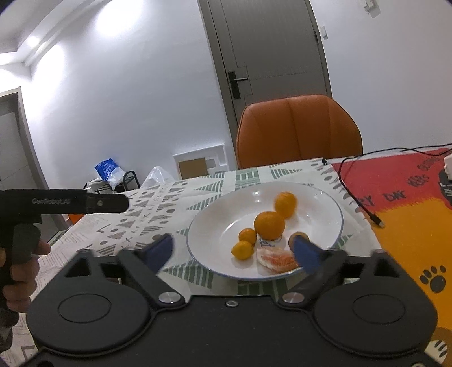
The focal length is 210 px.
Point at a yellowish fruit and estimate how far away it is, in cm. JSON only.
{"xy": [269, 223], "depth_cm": 26.6}
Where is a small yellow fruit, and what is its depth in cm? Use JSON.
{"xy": [242, 251], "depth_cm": 25.1}
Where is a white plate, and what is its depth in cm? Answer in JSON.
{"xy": [214, 231], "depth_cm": 30.9}
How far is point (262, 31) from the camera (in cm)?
132.5
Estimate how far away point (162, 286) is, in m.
0.061
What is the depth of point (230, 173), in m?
0.557
